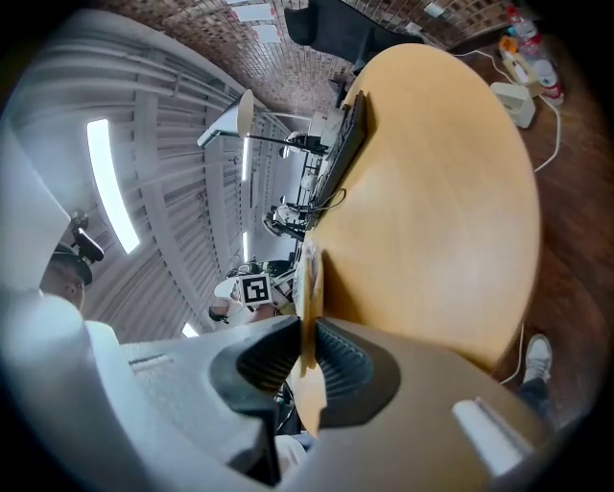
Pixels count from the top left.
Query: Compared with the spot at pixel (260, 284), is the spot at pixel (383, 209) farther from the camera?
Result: no
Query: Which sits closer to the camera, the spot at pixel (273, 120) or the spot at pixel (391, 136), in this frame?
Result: the spot at pixel (391, 136)
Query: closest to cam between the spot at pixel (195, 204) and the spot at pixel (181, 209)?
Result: the spot at pixel (181, 209)
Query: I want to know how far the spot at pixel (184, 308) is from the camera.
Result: ~2.55 m
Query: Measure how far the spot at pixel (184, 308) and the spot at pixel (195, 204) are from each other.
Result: ~2.38 m
